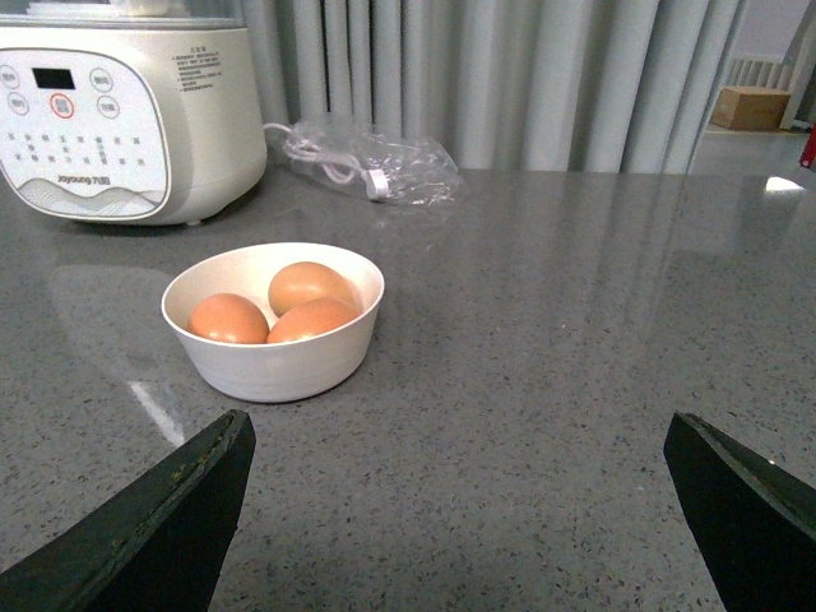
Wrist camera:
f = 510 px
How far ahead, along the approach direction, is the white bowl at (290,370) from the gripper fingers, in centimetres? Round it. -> Estimated 12 cm.
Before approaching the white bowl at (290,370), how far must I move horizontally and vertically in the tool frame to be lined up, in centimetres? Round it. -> Move the gripper 7 cm to the left and 8 cm down.
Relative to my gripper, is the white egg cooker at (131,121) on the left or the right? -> The answer is left.
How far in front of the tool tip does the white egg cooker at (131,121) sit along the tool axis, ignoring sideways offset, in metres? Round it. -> About 0.34 m, forward only.
